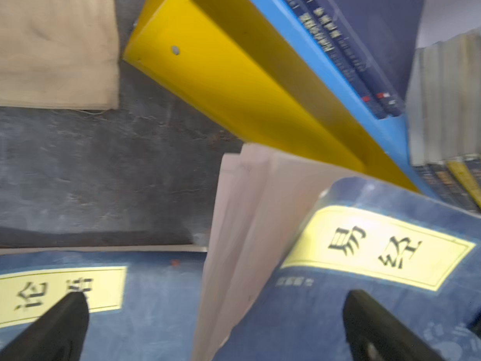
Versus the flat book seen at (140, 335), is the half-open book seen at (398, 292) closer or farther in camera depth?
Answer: Closer.
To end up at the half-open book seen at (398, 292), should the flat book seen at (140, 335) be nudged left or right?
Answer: Right.
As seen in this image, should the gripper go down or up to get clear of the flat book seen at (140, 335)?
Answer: Up.
